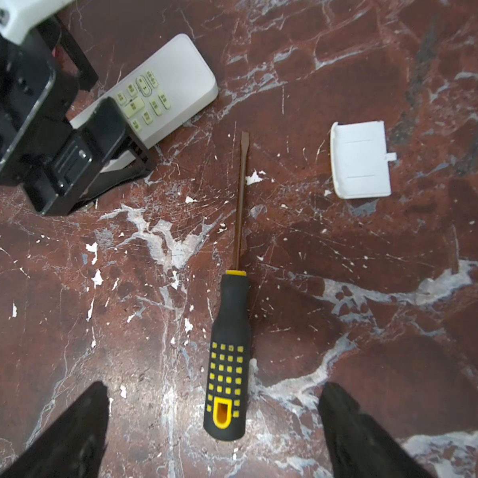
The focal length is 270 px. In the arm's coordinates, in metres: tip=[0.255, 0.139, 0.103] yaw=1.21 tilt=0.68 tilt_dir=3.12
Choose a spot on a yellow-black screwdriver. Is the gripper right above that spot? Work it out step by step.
Yellow-black screwdriver: at (229, 359)
Spot straight below the gripper: (237, 350)
Error right in the picture ≈ -0.005 m
Error up in the picture ≈ -0.005 m
Picture right, in the arm's axes = (cos(yaw), sin(yaw)) = (cos(1.21), sin(1.21)) = (0.353, 0.936)
Picture up, in the arm's axes = (-sin(yaw), cos(yaw)) = (-0.936, 0.353)
Move = error right × picture right + error up × picture up = -0.005 × (0.353, 0.936) + (-0.005) × (-0.936, 0.353) = (0.003, -0.006) m
New position = tip + move = (0.255, 0.139) + (0.003, -0.006) = (0.258, 0.133) m
Distance to move = √(0.003² + (-0.006)²) = 0.007 m
Lined up (within 0.02 m)? 0.007 < 0.02, so yes
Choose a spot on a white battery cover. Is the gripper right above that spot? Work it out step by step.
White battery cover: at (360, 159)
Spot straight below the gripper: (237, 350)
Error right in the picture ≈ 0.082 m
Error up in the picture ≈ 0.113 m
Picture right, in the arm's axes = (cos(yaw), sin(yaw)) = (cos(1.21), sin(1.21)) = (0.353, 0.936)
Picture up, in the arm's axes = (-sin(yaw), cos(yaw)) = (-0.936, 0.353)
Move = error right × picture right + error up × picture up = 0.082 × (0.353, 0.936) + 0.113 × (-0.936, 0.353) = (-0.077, 0.117) m
New position = tip + move = (0.255, 0.139) + (-0.077, 0.117) = (0.178, 0.256) m
Distance to move = √((-0.077)² + 0.117²) = 0.140 m
Lined up (within 0.02 m)? 0.140 ≥ 0.02, so no
